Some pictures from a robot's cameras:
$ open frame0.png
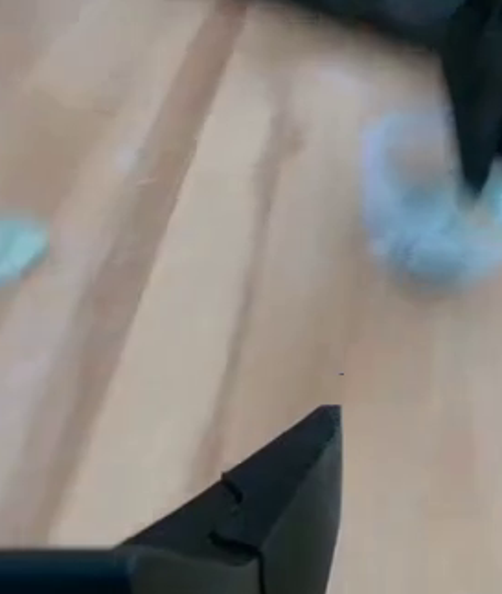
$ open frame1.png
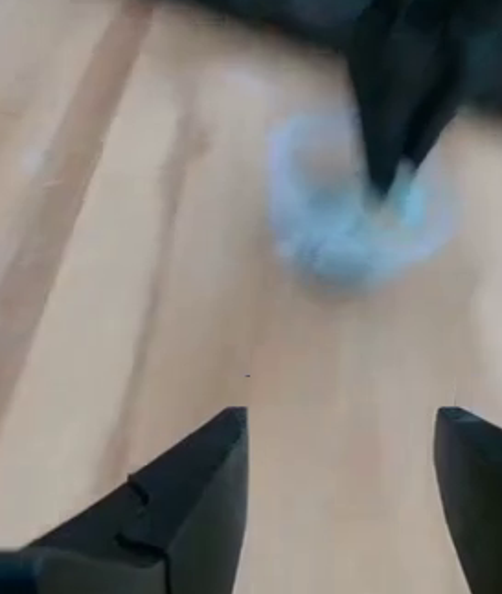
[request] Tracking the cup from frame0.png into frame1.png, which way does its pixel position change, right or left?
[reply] left
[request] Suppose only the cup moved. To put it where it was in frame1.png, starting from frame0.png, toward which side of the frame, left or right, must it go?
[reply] left
